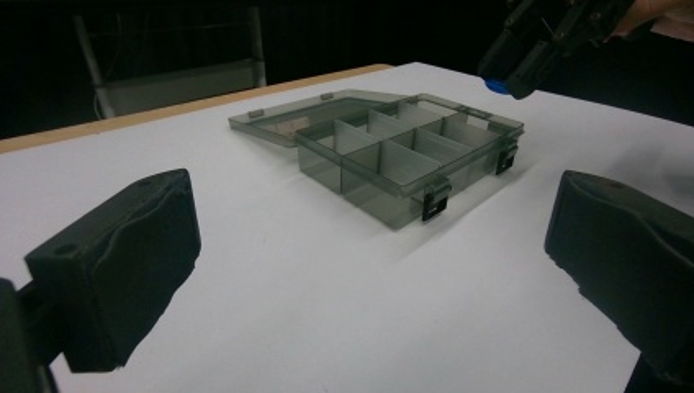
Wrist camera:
Does the point at column 542, row 225 fall at a range of less than 42 centimetres from the camera? Answer: yes
Please tell me the depth of the point at column 513, row 180 as seen from the camera. Measure in centimetres. Answer: 34.3 centimetres
I want to know how far the point at column 441, row 89 is from the camera. Measure in centimetres. Answer: 61.4 centimetres
Measure how much further back the point at column 71, row 118 is relative to the point at column 527, row 40. Measure in centimetres. Answer: 115.8 centimetres
How much distance separates the camera from the point at column 341, row 293, in centimetres? Answer: 21.6 centimetres
What distance separates the point at column 234, row 300 from the camera, in centimetres? Answer: 20.9 centimetres
Estimate the distance that separates the point at column 234, row 300 and the point at column 71, row 118. Measure in centimetres. Answer: 168.2 centimetres
